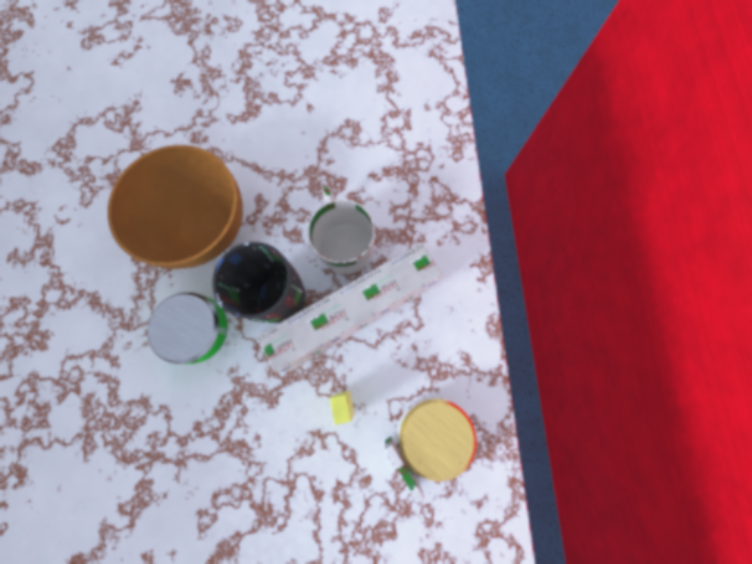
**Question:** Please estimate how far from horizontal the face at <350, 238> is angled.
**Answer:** approximately 0 deg

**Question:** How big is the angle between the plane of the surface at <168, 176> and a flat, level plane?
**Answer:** approximately 64 deg

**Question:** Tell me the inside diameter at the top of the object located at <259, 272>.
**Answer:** approximately 7.1 centimetres

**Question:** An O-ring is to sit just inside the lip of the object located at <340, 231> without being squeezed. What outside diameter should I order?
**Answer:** approximately 7.3 centimetres

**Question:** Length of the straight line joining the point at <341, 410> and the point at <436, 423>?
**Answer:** approximately 10.6 centimetres

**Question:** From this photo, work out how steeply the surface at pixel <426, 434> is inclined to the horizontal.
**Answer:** approximately 0 deg

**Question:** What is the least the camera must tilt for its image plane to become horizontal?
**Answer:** approximately 12 deg

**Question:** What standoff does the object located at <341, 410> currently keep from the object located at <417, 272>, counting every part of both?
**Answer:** approximately 5.1 centimetres

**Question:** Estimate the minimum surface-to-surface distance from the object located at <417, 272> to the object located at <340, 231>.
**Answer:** approximately 2.2 centimetres

